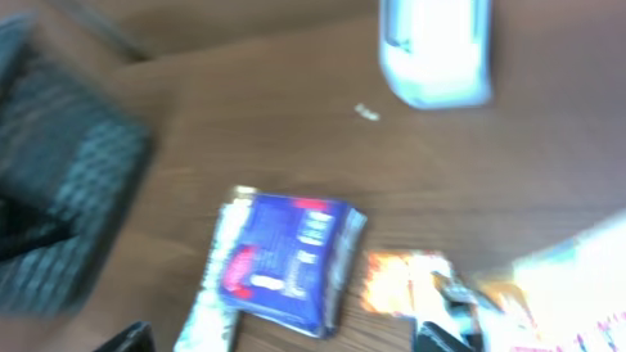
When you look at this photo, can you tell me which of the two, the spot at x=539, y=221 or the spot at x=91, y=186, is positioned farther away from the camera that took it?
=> The spot at x=91, y=186
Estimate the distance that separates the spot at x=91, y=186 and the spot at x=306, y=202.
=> 39.2 centimeters
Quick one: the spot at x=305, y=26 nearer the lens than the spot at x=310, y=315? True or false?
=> False
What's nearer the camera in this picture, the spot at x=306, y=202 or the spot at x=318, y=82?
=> The spot at x=306, y=202
